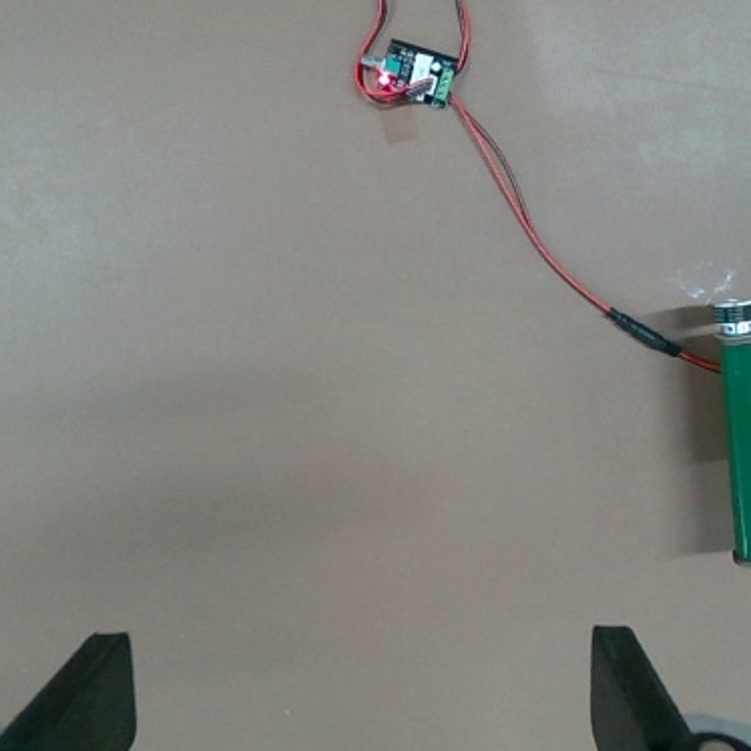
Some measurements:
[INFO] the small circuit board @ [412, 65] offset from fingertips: 1 cm right, 23 cm up, 39 cm forward
